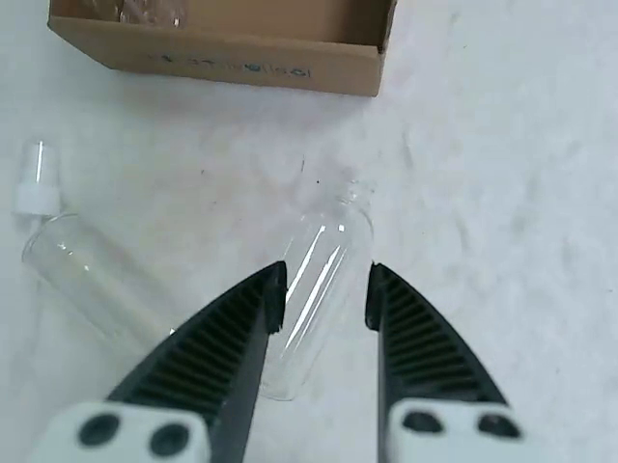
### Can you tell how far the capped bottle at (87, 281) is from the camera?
9.6 in

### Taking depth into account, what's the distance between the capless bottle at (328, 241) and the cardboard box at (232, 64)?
4.0 in

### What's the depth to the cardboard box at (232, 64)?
8.4 in

